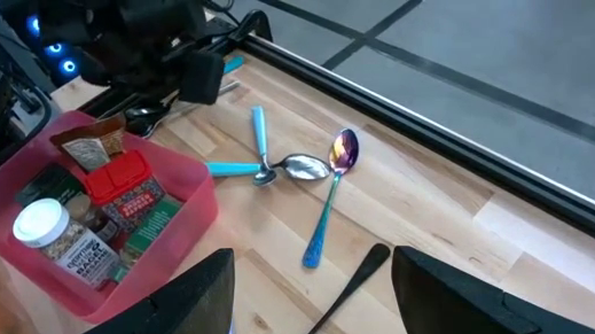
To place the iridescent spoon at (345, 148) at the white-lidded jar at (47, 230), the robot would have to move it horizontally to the left in the image.
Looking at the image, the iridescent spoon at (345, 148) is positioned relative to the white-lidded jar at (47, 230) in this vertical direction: up.
